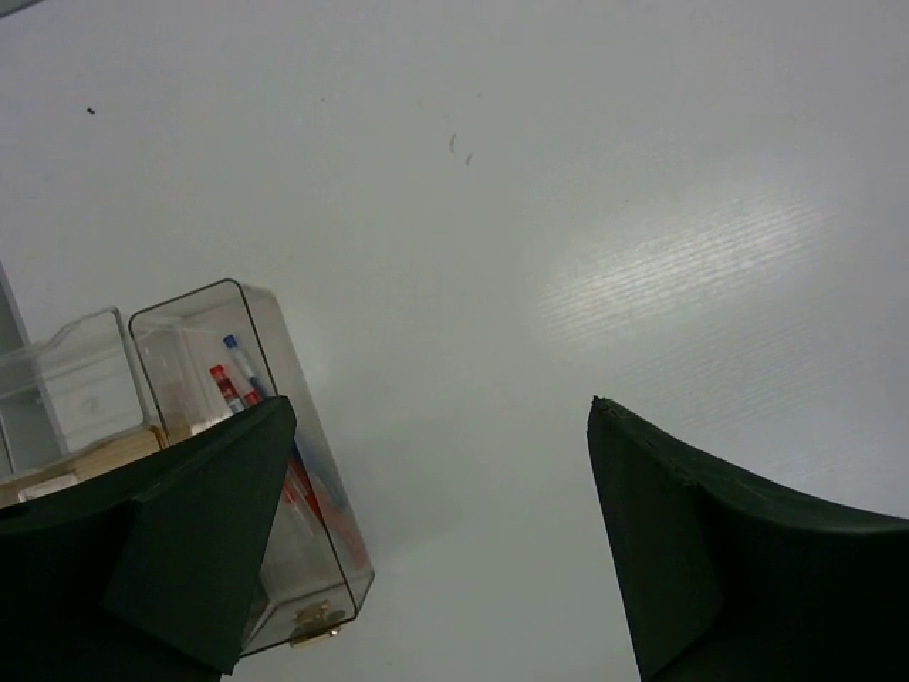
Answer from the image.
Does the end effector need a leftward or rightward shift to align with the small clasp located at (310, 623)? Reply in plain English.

To bring the tool in line with the small clasp located at (310, 623), nudge it left.

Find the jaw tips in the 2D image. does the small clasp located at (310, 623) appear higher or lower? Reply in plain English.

The small clasp located at (310, 623) is lower in the 2D image.

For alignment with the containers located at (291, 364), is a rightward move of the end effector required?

no

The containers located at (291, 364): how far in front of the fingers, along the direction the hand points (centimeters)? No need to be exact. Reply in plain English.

Looking down the gripper's axis, the fingertips are behind the containers located at (291, 364) by 17 cm.

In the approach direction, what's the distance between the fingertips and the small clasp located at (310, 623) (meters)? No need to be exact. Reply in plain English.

The forward distance from the fingertips along the gripper's pointing direction to the small clasp located at (310, 623) is 0.01 m.

